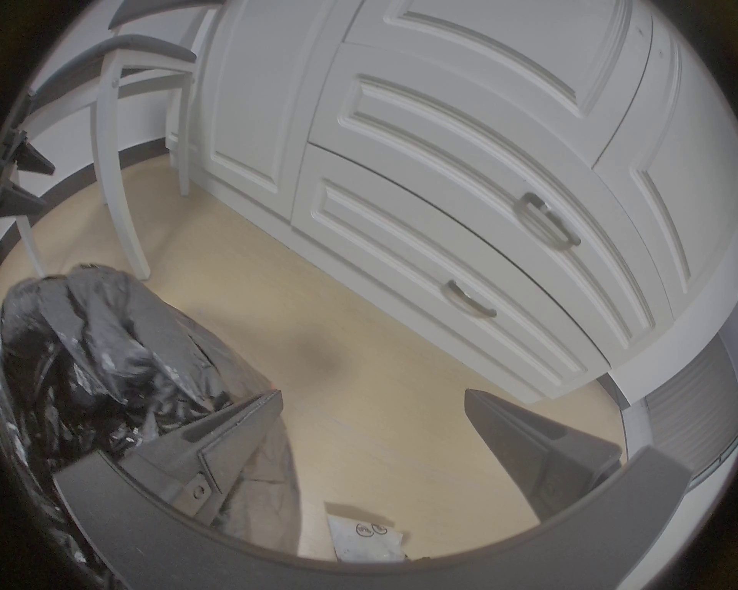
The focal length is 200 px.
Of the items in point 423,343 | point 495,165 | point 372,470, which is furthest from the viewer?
point 423,343

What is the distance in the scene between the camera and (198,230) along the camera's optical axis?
401mm

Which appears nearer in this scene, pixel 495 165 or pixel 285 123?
pixel 495 165

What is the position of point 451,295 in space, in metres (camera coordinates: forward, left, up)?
(0.352, -0.153, 0.000)

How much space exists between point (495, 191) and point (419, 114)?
0.148 metres

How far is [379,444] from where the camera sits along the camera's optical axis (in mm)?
278

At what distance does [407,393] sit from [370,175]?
391mm

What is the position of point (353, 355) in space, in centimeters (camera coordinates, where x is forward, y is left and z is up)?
(36.9, 3.0, -11.4)

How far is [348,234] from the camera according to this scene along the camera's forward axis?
0.375 metres

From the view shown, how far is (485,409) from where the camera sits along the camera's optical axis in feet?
0.237

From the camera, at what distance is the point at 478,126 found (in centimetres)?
18.6

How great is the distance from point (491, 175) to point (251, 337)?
0.449 m

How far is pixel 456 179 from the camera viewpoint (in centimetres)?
24.1

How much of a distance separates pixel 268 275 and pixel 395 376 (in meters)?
0.338

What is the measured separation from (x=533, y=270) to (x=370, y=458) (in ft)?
1.276

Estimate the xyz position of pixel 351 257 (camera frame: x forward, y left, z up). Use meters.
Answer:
(0.399, 0.036, 0.078)

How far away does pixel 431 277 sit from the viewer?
1.157ft

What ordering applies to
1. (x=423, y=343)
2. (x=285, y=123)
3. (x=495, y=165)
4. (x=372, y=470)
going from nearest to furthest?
(x=495, y=165), (x=372, y=470), (x=285, y=123), (x=423, y=343)

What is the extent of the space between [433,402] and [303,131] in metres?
0.567

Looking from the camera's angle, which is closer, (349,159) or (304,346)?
(349,159)

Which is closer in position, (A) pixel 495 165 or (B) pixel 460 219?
(A) pixel 495 165

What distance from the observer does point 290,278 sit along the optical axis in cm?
42.6

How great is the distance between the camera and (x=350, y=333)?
0.397 m
